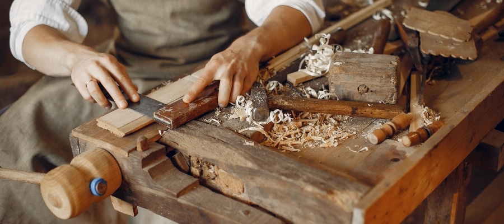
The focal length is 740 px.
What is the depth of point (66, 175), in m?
1.200
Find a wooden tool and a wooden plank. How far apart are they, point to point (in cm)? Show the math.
Wooden tool: pixel (335, 107), depth ~ 133.2 cm
Wooden plank: pixel (138, 120), depth ~ 132.8 cm
Offset in the image plane ~ 35.5 cm
Depth offset = 133.2 - 132.8 = 0.4 cm
Distance = sqrt(offset in the image plane**2 + depth offset**2) = sqrt(35.5**2 + 0.4**2) = 35.5 cm
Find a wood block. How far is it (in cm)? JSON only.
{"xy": [365, 77], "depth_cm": 134.5}
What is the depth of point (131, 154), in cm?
123.9
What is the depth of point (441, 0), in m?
1.793
